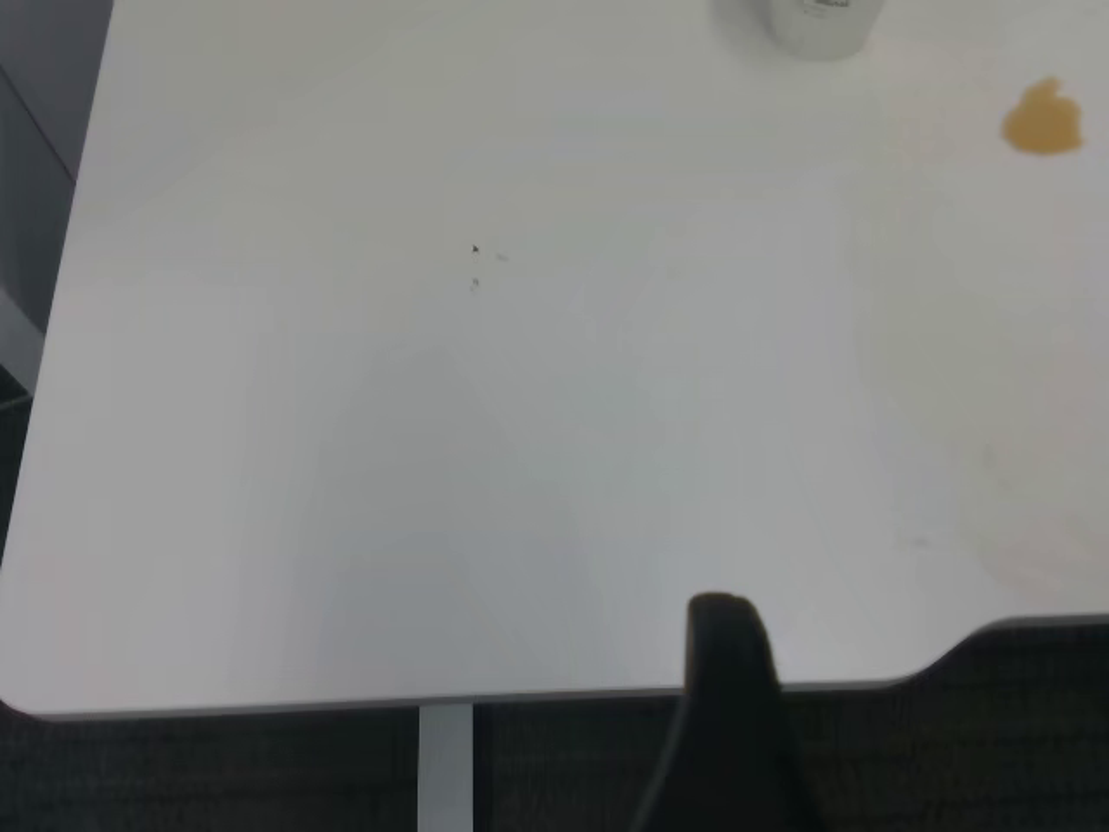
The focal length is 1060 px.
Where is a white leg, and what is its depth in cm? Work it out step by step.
Position in the image: (446, 770)
Opposite edges: (418, 767), (472, 767)
Size in pixels = 472 − 418 = 54 px
Physical size ≈ 5.8 cm
Distance from the camera = focal length × physical size ÷ size in pixels = 1060 × 5.8 ÷ 54 = 113.9 cm
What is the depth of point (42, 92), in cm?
67.9
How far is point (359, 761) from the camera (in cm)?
117.1
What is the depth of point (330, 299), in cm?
54.4
